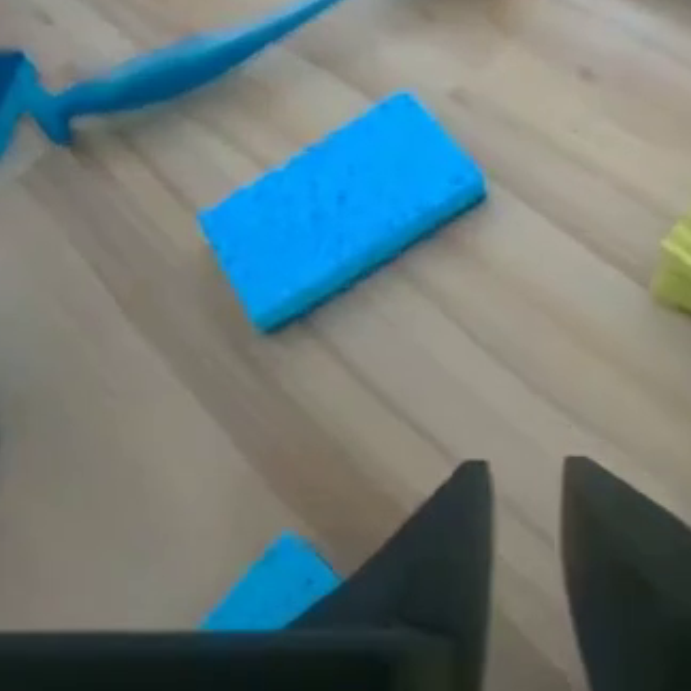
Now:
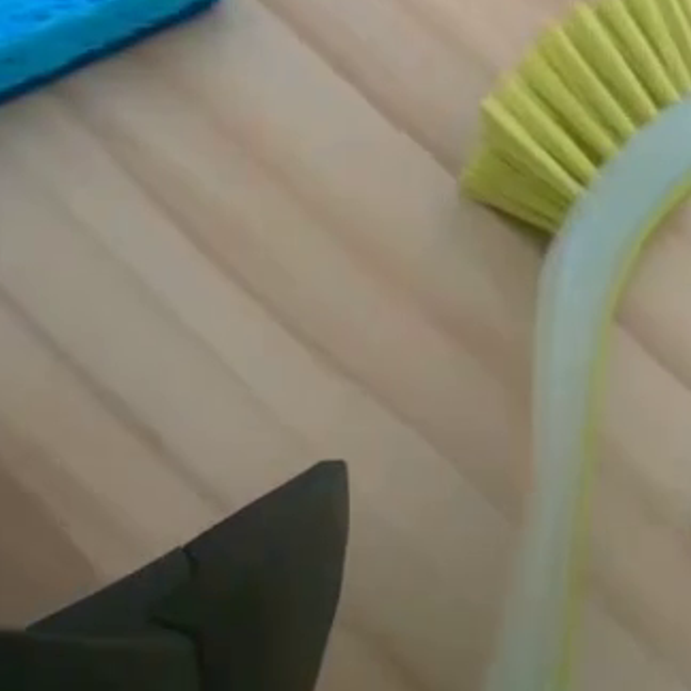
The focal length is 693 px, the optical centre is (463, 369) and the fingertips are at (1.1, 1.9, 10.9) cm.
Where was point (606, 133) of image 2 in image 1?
out of view
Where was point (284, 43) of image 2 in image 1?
[529, 218]
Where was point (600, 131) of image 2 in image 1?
out of view
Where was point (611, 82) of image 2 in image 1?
out of view
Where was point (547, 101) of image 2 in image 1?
out of view
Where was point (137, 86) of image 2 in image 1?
[441, 257]
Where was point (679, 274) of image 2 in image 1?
out of view
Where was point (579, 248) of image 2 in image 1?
out of view
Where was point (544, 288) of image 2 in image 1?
out of view
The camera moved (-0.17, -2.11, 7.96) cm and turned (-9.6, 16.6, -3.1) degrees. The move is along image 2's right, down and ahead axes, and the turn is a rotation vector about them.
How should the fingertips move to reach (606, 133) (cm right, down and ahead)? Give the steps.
Match in image 1: out of view, so can't triangulate
Depth ≈ 14.7 cm
Right of the camera = (x − centre x) × depth ÷ focal length = (606 − 463) × 14.7 ÷ 693 = 3.0 cm
Down from the camera = (y − centre y) × depth ÷ focal length = (133 − 369) × 14.7 ÷ 693 = -5.0 cm
From the fingertips = (right, down, depth) − fingertips = (3.0, -5.0, 14.7) − (1.1, 1.9, 10.9) = (1.9, -6.9, 3.8) cm
If I closed now, would that point be between the fingertips? no
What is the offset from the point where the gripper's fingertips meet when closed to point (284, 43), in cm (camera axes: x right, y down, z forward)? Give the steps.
Match in image 1: (529, 218)
Lens distortion: small
Corrected for the turn = (529, 218) rotated by (9.6, -16.6, 3.1) degrees = (336, 85)
Parallax in x = 336 − 284 = 52 px
Pixels from centre = 336 − 463 = -127 px
Depth = (focal length × move right − pixels from centre × move ahead) ÷ parallax = (693 × (-0.17) − (-127) × 7.96) ÷ 52 = (-117.81 − (-1010.92)) ÷ 52 = 893.11 ÷ 52 = 17.2 cm
Right of the camera = (x − centre x) × depth ÷ focal length = (284 − 463) × 17.2 ÷ 693 = -4.4 cm
Down from the camera = (y − centre y) × depth ÷ focal length = (43 − 369) × 17.2 ÷ 693 = -8.1 cm
From the fingertips = (right, down, depth) − fingertips = (-4.4, -8.1, 17.2) − (1.1, 1.9, 10.9) = (-5.5, -10.0, 6.3) cm
If I closed now, would that point be between the fingertips? no
